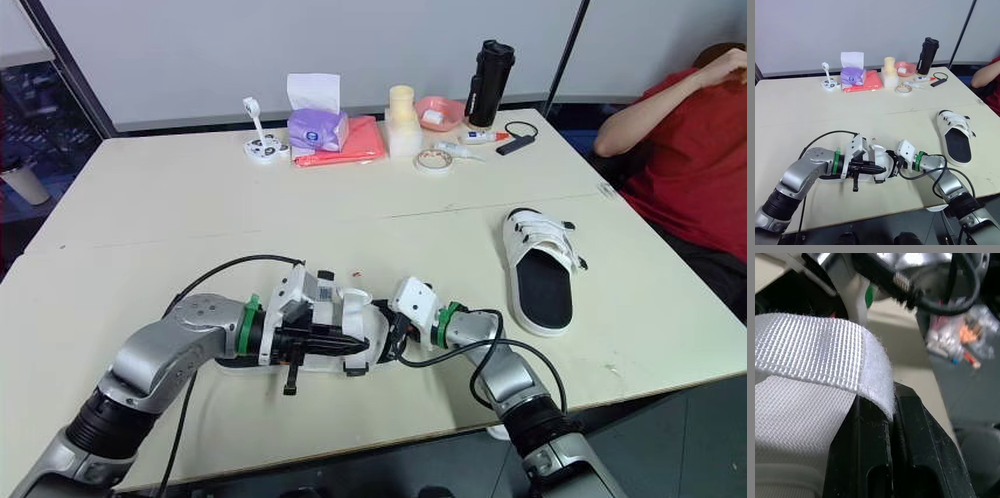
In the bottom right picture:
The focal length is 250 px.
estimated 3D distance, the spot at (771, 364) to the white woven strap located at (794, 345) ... 1 centimetre
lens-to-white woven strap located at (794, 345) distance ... 7 centimetres
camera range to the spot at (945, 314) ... 11 centimetres
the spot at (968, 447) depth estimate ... 36 centimetres
